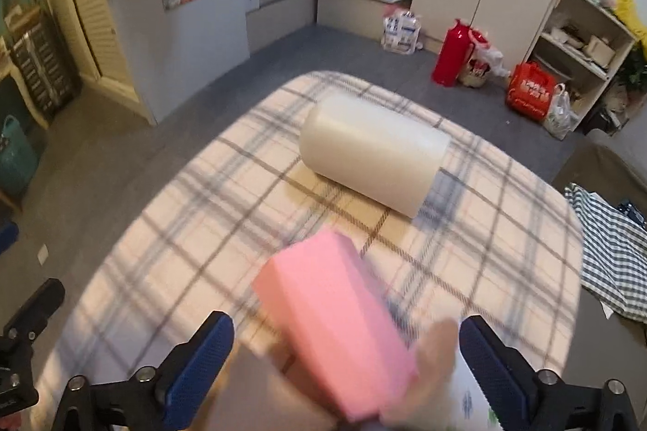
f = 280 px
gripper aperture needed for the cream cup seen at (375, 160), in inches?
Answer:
2.6 in.
